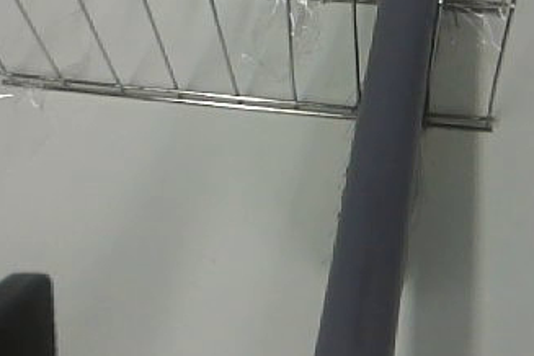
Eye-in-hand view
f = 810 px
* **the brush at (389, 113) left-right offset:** Right: 4.1 cm
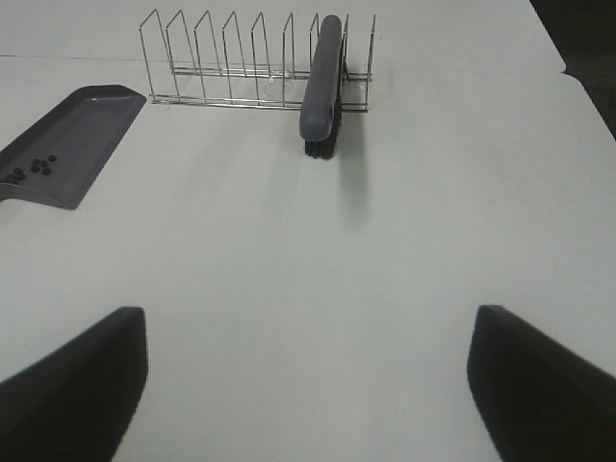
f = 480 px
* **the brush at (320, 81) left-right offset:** Right: 2.0 cm
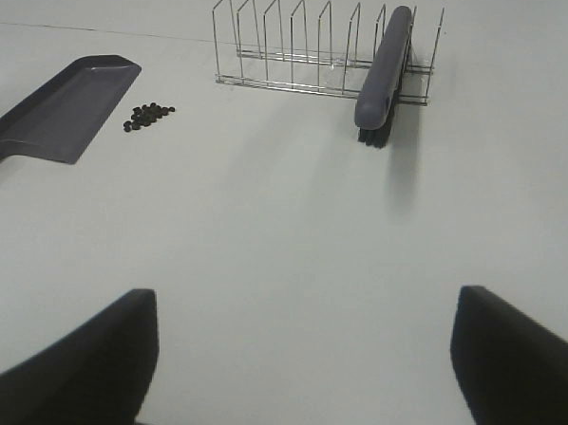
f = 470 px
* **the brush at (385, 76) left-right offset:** Right: 8.9 cm
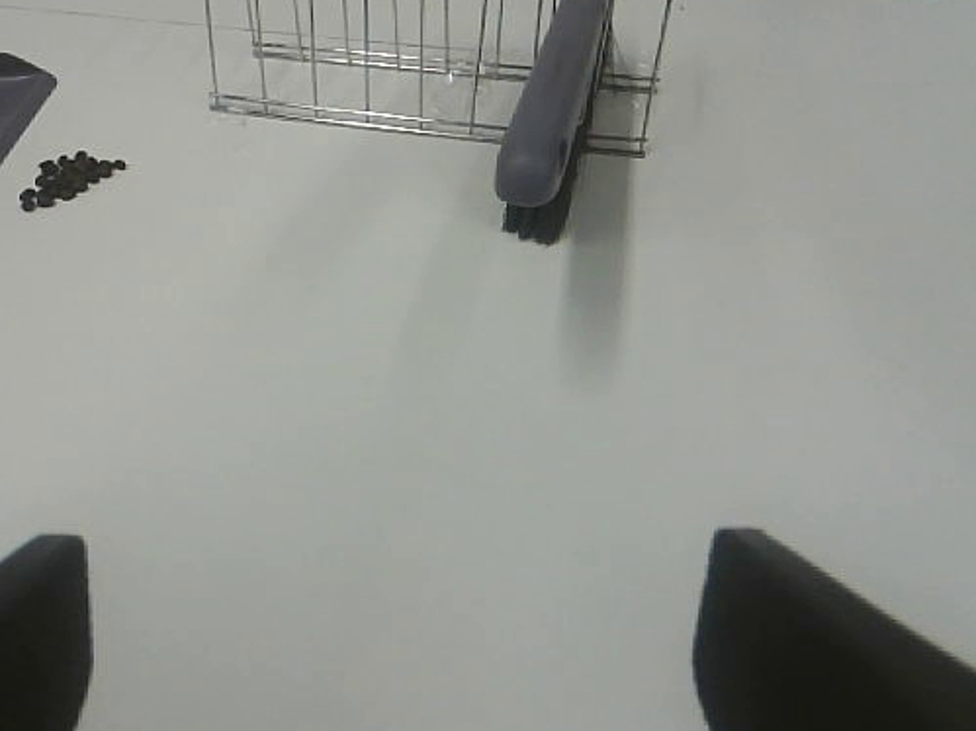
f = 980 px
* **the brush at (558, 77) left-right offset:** Right: 9.2 cm
